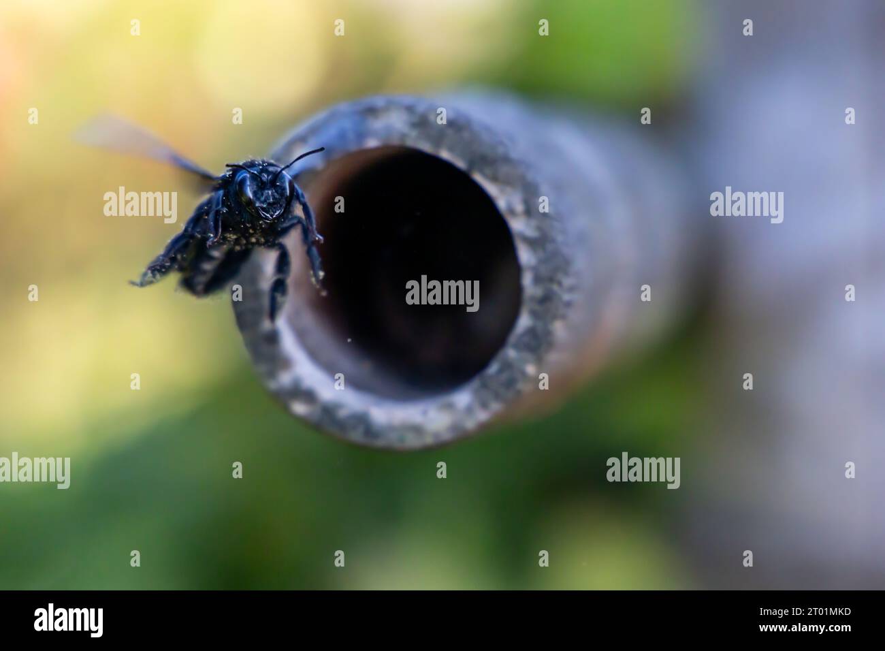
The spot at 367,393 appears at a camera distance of 13 cm.
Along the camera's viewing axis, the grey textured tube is 14 cm out.
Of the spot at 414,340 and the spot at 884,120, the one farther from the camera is the spot at 884,120.
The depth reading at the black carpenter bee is 13 cm.
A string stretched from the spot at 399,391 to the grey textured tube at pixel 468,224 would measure 2 cm.
